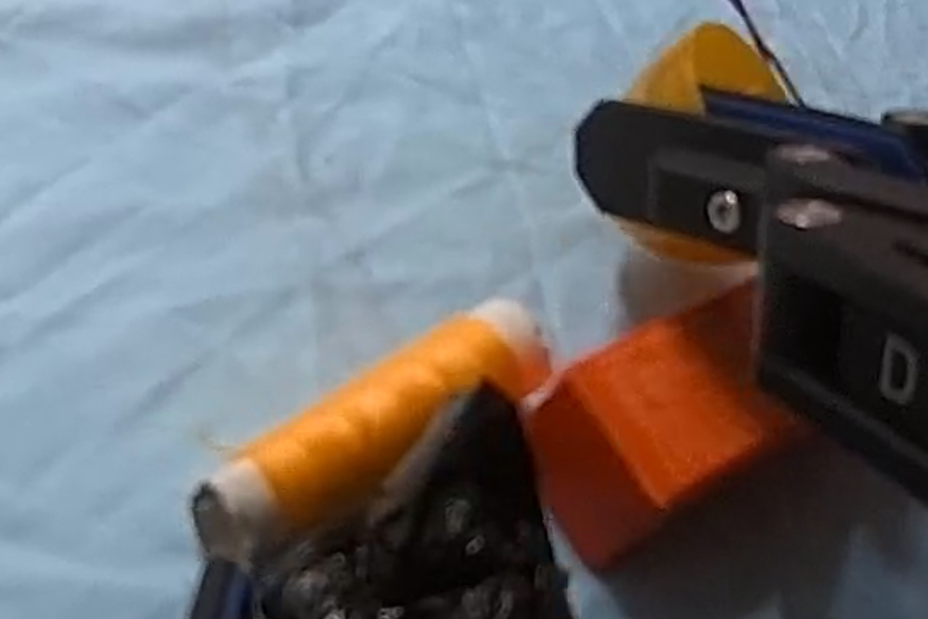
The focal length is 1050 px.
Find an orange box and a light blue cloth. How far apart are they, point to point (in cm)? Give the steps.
Orange box: at (662, 414), depth ≈ 13.8 cm
Light blue cloth: at (226, 123), depth ≈ 19.1 cm
Gap across the image ≈ 8.4 cm
Depth gap = 19.1 - 13.8 = 5.3 cm
Distance = √(gap across the image² + depth gap²) = √(8.4² + 5.3²) = 9.9 cm
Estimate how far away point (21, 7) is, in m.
0.201
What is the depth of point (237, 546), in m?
0.132
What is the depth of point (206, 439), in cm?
15.1
